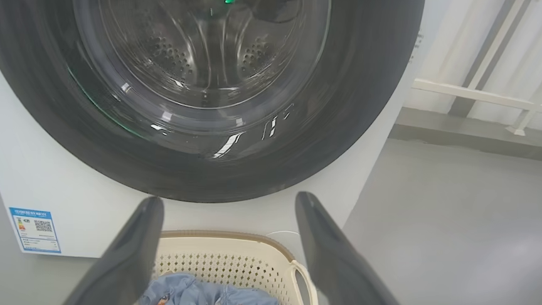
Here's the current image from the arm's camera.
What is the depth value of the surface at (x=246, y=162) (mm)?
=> 435 millimetres
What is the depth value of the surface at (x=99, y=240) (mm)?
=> 518 millimetres
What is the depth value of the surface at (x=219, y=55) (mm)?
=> 435 millimetres
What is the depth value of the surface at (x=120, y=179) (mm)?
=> 420 millimetres
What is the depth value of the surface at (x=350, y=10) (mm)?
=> 367 millimetres
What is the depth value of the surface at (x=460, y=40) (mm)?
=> 1440 millimetres
